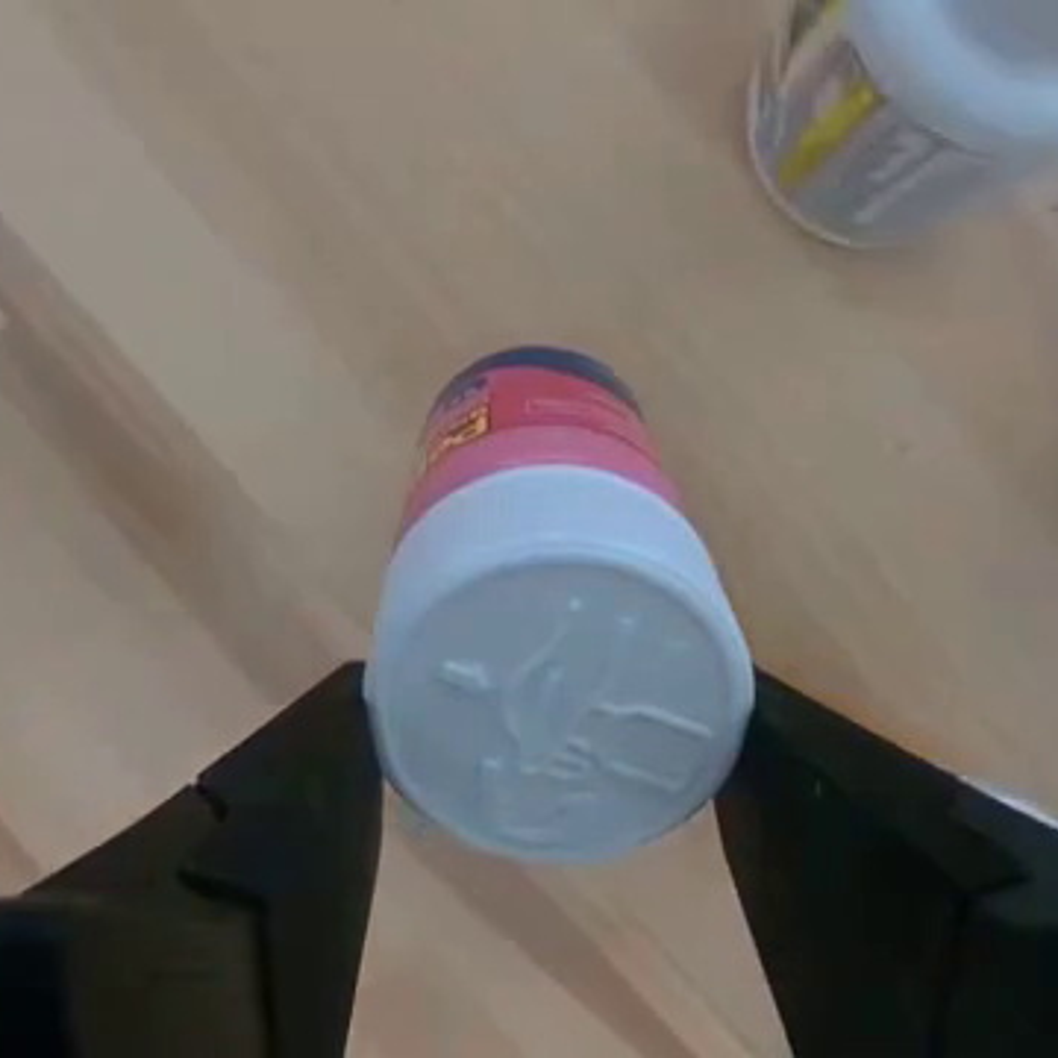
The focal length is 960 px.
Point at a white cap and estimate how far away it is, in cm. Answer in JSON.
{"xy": [562, 671], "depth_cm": 8.8}
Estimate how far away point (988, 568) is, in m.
0.192
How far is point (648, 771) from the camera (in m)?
0.091
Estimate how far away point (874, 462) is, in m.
0.191
